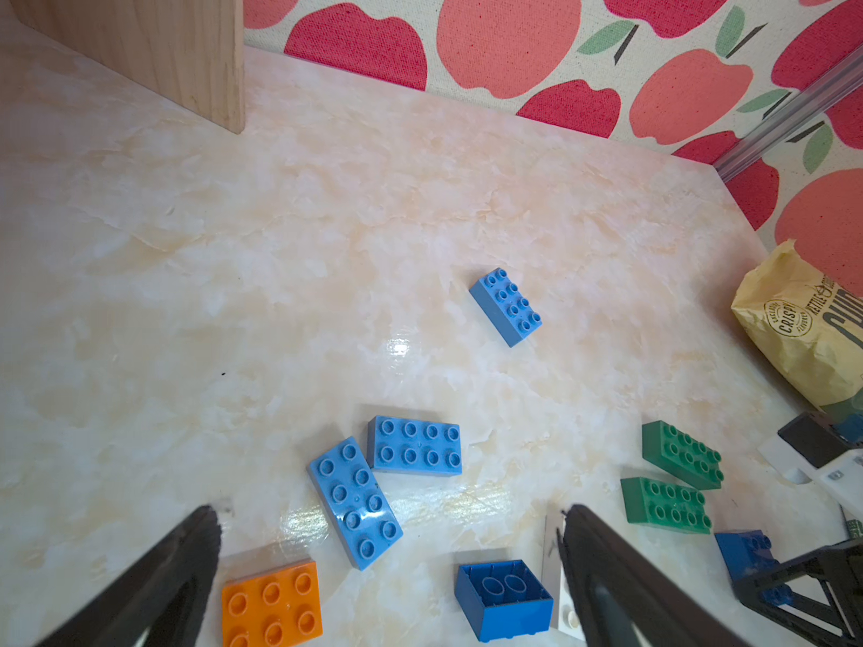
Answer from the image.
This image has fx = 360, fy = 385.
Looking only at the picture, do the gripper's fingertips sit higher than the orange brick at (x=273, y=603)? yes
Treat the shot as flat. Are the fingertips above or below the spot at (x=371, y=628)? above
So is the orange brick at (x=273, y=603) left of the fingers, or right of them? left
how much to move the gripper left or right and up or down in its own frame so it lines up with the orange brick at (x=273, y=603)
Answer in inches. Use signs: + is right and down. -2.5, 4.7
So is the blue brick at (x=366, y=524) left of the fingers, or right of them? left
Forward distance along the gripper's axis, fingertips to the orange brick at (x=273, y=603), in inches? 1.6
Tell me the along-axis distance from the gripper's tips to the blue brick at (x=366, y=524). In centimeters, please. 7.9
